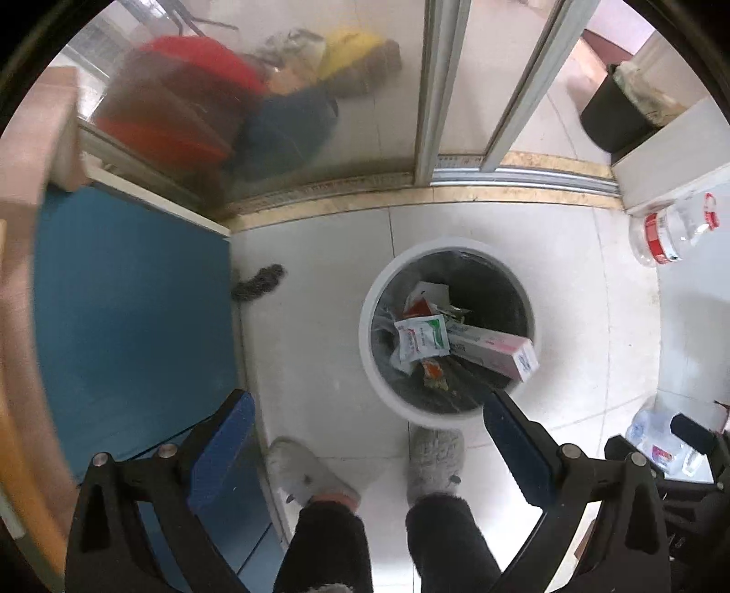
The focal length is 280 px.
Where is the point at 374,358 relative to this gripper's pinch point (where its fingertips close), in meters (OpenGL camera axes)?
(0.011, -0.028, -0.228)

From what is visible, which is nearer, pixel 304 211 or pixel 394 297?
pixel 394 297

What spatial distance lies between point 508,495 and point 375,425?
1.423ft

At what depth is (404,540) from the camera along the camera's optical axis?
581 mm

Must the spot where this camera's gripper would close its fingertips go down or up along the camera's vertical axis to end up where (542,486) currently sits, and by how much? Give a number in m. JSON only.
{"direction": "down", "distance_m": 0.020}

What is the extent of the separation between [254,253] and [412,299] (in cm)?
41.1

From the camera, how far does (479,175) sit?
0.581 m

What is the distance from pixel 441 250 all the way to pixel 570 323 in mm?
467

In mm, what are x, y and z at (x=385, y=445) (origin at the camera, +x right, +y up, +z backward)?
(46, -315, -597)

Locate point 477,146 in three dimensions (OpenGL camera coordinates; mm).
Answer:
(241, 353, -499)

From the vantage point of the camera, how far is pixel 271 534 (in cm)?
48.7

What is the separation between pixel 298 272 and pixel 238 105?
0.396 m

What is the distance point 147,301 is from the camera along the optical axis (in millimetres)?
289

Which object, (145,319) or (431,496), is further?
(431,496)

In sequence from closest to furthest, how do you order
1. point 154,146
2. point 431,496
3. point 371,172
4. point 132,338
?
point 132,338, point 154,146, point 431,496, point 371,172

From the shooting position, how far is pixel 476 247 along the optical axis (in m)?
0.345

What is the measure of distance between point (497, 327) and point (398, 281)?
177 millimetres

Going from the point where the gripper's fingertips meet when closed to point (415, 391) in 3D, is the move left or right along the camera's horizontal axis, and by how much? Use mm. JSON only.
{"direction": "right", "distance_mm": 70}

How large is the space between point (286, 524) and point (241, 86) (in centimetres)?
94.3

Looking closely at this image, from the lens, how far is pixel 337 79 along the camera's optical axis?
0.910ft

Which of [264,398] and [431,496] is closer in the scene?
[431,496]

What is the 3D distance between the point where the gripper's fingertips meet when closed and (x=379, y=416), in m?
0.514

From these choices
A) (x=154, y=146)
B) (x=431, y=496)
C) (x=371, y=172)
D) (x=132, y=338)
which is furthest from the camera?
(x=371, y=172)

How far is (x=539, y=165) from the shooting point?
1.869 feet

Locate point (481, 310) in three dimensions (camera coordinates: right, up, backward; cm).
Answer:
(20.0, -0.1, -46.0)

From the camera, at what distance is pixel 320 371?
0.617 meters

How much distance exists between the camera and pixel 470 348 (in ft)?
1.268
